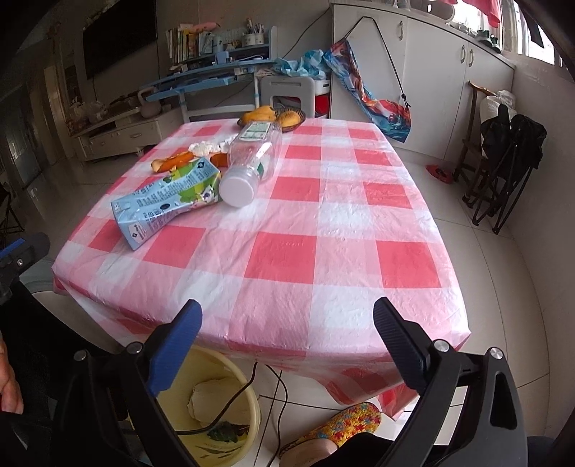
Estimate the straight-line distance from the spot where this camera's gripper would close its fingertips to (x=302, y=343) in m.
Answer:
0.034

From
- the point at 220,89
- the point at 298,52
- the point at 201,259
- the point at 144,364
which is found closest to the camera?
the point at 144,364

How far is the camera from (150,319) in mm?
147

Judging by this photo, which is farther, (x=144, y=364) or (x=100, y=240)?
(x=100, y=240)

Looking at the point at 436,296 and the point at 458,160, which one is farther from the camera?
the point at 458,160

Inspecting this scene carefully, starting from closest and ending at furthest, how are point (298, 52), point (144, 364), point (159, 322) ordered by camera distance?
point (144, 364) < point (159, 322) < point (298, 52)

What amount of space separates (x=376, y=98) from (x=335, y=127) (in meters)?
0.870

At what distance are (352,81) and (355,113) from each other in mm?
207

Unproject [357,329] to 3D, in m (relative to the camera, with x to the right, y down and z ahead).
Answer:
(0.049, 0.062, 0.140)

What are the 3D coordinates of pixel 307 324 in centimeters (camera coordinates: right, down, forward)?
(1.4, 5.8, 14.5)

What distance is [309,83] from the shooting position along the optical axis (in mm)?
938

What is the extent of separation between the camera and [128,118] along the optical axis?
1216 millimetres

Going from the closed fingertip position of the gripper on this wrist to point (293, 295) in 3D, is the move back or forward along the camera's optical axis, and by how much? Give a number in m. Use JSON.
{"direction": "forward", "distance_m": 0.033}

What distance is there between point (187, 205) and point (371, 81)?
1.222 m

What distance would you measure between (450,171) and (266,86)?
1.299 metres

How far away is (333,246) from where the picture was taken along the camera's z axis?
19.5 cm

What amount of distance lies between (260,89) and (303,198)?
4.003ft

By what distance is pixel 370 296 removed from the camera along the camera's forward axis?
157 millimetres

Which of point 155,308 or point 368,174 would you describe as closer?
point 155,308

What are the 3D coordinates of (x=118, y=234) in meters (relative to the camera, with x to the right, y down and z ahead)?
(-0.208, -0.008, 0.214)

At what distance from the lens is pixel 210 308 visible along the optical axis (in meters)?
0.155

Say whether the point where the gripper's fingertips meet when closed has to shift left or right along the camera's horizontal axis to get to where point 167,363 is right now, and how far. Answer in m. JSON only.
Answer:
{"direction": "left", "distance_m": 0.047}

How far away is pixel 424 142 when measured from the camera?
107.8 centimetres

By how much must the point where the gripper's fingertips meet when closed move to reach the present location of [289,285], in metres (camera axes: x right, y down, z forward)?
(0.001, -0.003, 0.039)

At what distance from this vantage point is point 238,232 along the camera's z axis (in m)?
0.212

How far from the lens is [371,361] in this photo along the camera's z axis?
0.445 feet

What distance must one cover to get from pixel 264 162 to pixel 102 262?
0.730ft
